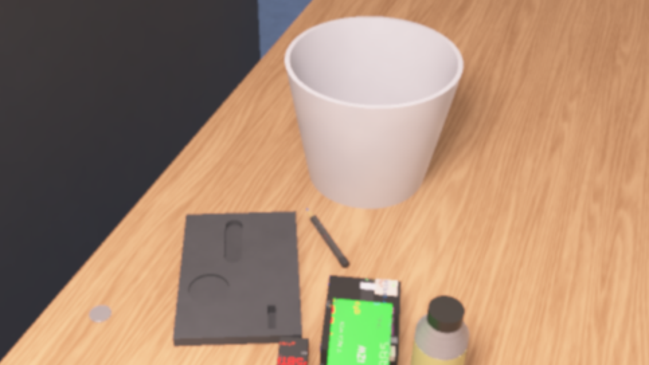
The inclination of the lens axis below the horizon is 40 deg.
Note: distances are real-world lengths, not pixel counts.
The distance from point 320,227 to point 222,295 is 14.0cm.
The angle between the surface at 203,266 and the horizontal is 0 deg.
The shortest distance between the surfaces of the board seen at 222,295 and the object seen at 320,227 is 1.3cm.
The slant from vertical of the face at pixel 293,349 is 90 deg.
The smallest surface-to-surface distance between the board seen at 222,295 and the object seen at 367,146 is 4.8cm.
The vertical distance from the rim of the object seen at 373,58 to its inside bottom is 15.2cm.
